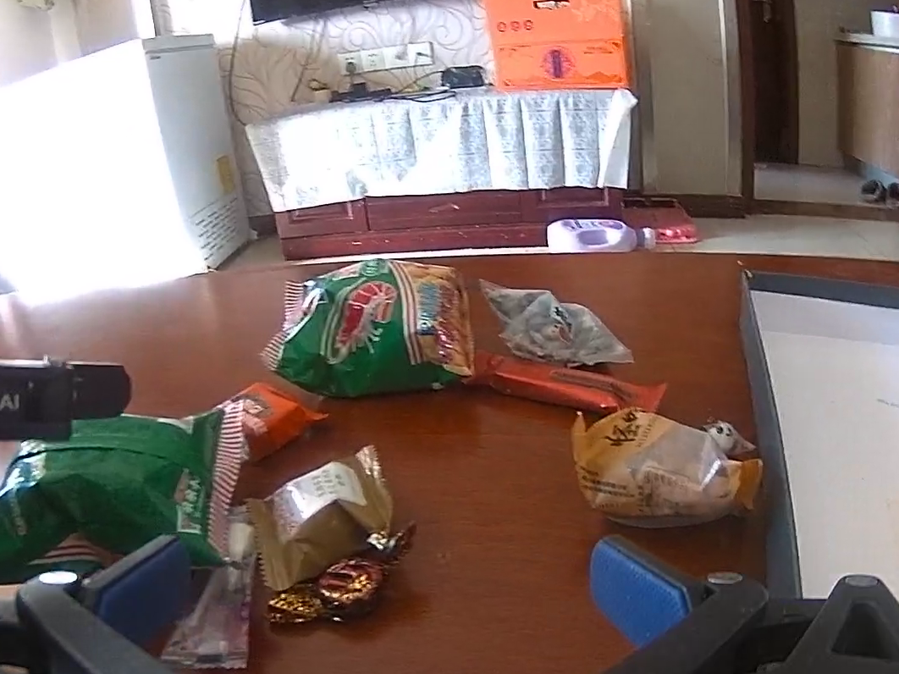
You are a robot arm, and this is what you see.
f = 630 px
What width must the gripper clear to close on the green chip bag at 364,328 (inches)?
3.2 in
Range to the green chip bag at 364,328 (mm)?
Looks like 367 mm.
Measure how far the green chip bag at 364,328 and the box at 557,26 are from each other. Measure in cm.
About 164.7 cm apart.
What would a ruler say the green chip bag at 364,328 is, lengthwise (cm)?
My estimate is 12.1 cm.
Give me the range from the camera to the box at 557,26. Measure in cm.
Estimated at 156.0 cm.
